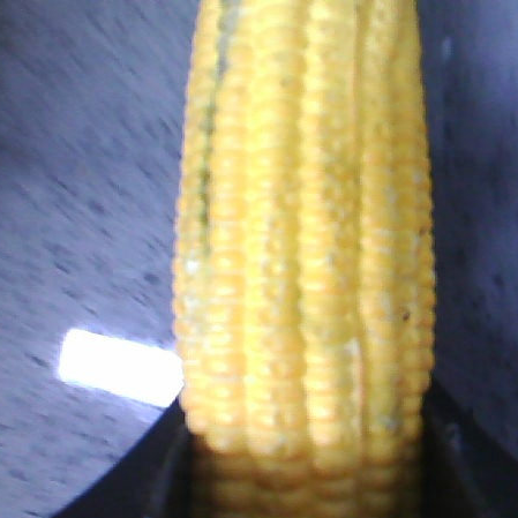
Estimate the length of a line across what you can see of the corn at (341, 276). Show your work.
Real size ≈ 4.4 cm
Edges: (174, 276), (433, 276)
Size in pixels = 433 - 174 = 259 px
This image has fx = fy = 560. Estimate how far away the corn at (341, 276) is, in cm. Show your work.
Depth = focal length · real size / size in pixels = 560 · 4.4 / 259 = 9.5 cm
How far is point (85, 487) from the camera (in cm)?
17.0
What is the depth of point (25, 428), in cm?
17.6
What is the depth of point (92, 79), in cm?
17.8
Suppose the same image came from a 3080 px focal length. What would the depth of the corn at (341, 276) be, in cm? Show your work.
Depth = focal length · real size / size in pixels = 3080 · 4.4 / 259 = 52.3 cm
